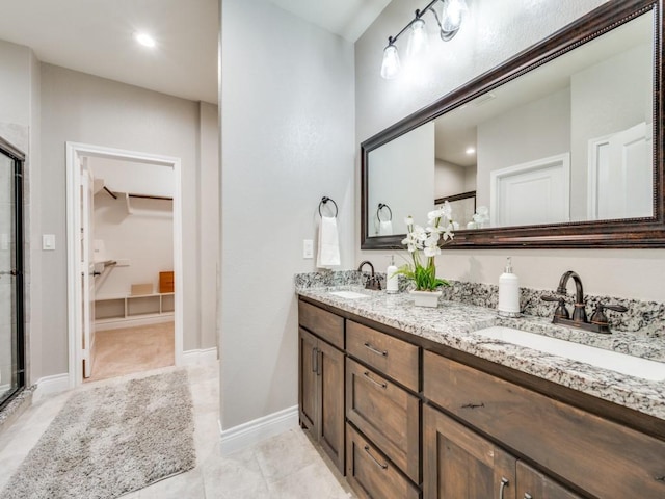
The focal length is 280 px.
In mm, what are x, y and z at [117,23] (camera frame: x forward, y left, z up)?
(1918, 1468, 1547)

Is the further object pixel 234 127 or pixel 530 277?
pixel 234 127

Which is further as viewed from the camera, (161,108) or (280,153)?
(161,108)

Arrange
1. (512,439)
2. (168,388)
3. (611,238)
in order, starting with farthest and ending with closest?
(168,388) > (611,238) > (512,439)

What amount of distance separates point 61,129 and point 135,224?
211 centimetres

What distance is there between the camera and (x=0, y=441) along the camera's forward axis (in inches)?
65.4

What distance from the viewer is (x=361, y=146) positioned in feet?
6.64

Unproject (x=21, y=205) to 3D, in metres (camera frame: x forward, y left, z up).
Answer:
(2.05, 2.28, 0.32)

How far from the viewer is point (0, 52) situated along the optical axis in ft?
6.57

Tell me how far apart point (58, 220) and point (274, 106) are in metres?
2.06

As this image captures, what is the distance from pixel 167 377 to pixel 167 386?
0.56 ft

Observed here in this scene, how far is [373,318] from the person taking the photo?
111cm

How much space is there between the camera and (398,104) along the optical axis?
1.73 meters

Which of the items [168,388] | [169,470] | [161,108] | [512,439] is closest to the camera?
[512,439]

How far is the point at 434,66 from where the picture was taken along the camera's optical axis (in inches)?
59.1

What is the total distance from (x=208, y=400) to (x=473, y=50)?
108 inches

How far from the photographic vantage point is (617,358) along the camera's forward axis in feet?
2.52

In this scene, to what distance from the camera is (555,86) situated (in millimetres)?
1060

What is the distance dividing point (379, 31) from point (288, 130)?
0.91 metres

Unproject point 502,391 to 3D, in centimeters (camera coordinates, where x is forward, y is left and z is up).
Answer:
(70, -42, -35)

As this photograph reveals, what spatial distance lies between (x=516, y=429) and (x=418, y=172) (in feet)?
4.29

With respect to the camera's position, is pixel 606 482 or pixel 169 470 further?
pixel 169 470

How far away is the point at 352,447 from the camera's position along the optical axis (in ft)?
4.14
